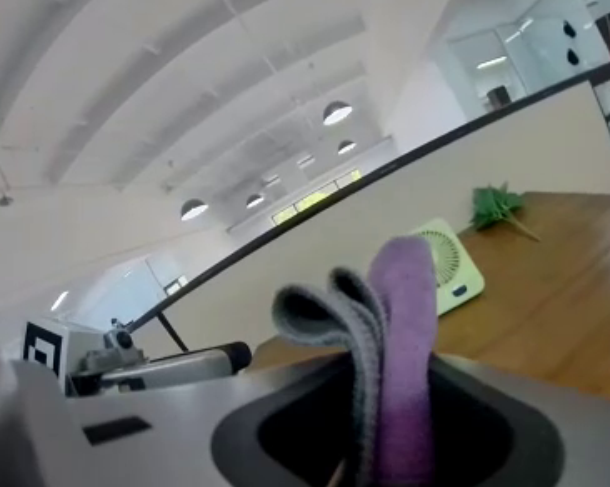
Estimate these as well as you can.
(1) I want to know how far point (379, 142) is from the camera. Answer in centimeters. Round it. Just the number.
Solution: 524
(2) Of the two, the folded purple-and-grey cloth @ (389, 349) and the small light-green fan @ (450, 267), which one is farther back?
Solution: small light-green fan
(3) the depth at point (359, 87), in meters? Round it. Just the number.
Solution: 4.67
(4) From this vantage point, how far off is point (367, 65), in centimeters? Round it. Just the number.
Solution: 419
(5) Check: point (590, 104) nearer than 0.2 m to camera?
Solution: No.
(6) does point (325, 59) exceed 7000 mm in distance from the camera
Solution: No.
